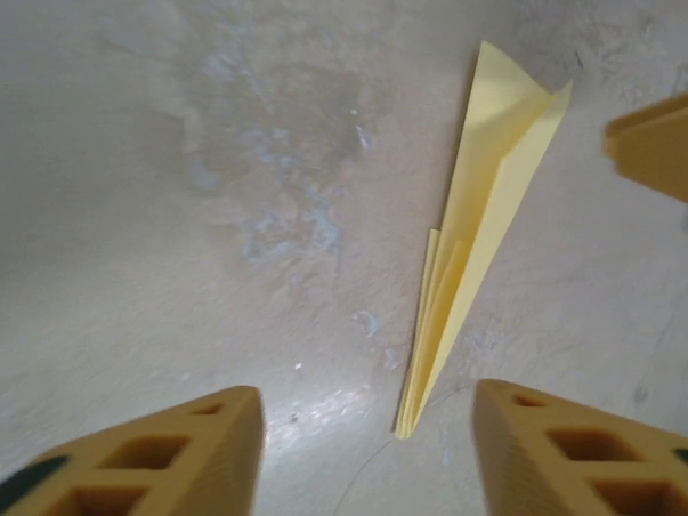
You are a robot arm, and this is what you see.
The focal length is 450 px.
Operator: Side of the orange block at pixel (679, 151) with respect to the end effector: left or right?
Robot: Right
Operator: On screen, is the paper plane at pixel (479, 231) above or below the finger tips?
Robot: Above
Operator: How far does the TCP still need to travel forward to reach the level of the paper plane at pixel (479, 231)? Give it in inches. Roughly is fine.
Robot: Roughly 6 in
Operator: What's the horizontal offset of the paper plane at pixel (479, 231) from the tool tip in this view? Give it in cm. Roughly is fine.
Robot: Right 6 cm
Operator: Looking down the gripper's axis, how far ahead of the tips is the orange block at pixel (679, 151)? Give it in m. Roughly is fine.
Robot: Roughly 0.07 m
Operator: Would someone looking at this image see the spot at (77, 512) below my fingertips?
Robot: Yes
